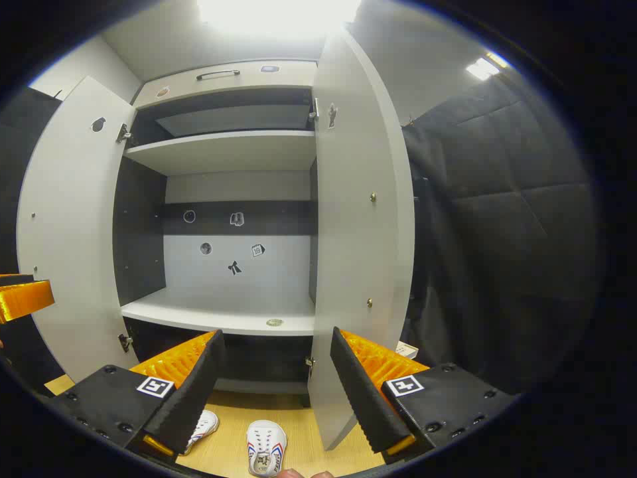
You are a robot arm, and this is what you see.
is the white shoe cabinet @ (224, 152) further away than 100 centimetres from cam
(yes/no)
no
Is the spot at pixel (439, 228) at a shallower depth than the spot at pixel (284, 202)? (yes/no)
no
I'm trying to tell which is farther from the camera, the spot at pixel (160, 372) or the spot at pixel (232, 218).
spot at pixel (232, 218)
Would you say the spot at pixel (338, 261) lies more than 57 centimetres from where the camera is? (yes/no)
no
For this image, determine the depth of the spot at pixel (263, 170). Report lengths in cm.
62.3
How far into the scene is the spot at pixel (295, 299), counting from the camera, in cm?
57.6
